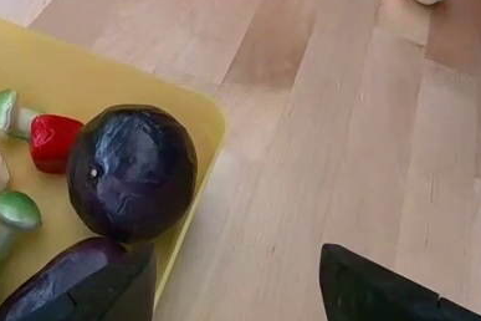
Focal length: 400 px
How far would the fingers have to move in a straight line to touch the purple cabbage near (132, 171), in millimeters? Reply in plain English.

Looks like 83 millimetres.

